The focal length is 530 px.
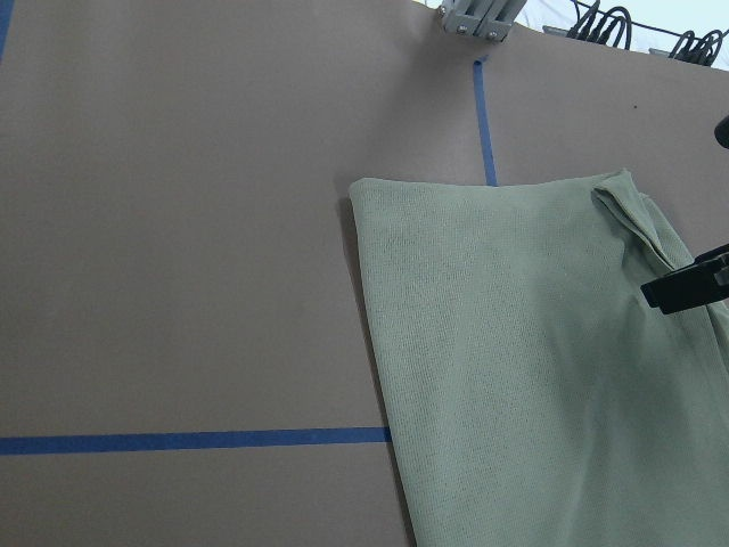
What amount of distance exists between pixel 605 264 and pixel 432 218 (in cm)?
16.7

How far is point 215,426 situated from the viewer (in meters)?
0.338

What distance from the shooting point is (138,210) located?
0.373 m

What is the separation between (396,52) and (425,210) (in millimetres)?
161

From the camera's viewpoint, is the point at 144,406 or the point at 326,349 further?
the point at 326,349

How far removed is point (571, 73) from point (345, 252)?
0.329 metres

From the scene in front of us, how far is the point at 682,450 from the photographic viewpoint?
425 mm

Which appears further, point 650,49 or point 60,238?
point 650,49

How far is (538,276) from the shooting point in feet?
1.469

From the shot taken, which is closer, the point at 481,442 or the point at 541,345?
the point at 481,442

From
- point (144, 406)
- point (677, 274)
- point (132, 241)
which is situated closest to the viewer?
point (144, 406)

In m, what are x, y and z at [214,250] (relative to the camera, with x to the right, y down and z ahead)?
(-0.107, -0.019, 0.378)

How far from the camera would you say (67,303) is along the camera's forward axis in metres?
0.339

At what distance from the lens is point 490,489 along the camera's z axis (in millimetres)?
371

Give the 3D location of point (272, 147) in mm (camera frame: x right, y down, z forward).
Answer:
(-73, -102, 419)

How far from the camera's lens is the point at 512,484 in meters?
0.376

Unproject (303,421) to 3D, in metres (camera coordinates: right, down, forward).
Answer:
(-0.041, 0.097, 0.354)

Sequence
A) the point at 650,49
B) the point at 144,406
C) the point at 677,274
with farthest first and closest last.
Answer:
the point at 650,49 > the point at 677,274 > the point at 144,406

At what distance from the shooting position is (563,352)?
0.426 meters

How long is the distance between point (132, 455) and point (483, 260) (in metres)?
0.292

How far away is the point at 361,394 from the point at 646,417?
0.237 metres

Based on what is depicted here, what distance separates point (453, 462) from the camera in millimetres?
370

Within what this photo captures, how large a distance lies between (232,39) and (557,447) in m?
0.417
